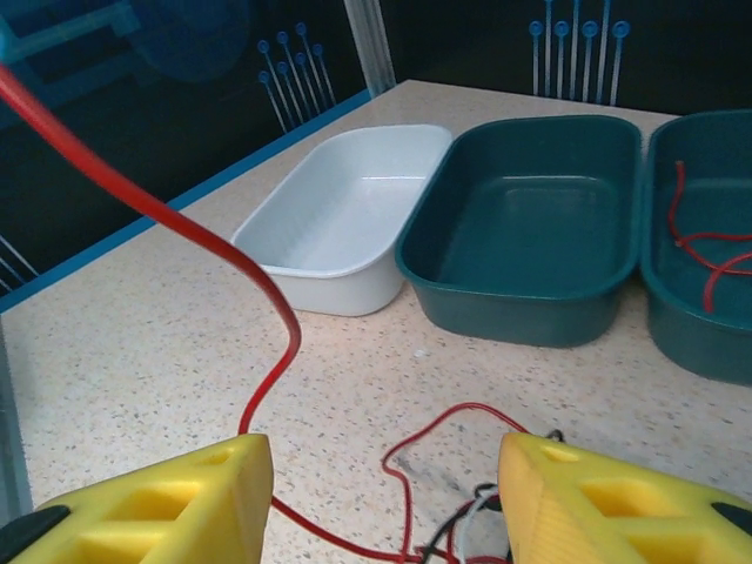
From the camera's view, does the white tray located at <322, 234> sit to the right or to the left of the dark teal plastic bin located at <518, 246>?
Left.
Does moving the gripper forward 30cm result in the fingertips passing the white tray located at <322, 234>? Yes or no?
No.
